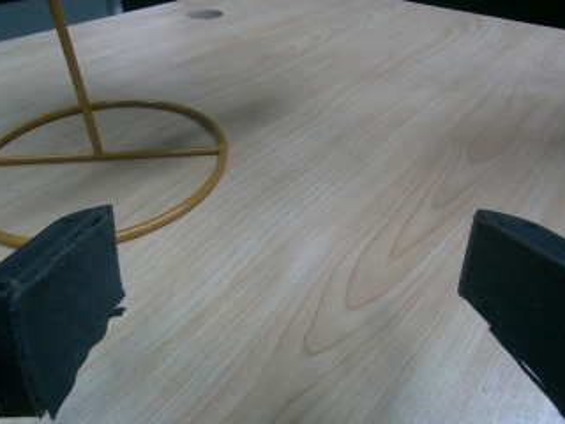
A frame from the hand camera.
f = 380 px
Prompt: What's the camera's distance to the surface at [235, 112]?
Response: ~29.2 cm

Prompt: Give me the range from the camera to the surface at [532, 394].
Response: ~13.8 cm

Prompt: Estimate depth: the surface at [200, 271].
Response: ~17.1 cm

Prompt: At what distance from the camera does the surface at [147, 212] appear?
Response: ~19.9 cm

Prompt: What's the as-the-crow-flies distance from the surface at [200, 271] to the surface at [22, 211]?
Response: ~11.0 cm

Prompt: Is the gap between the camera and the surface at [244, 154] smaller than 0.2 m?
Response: no

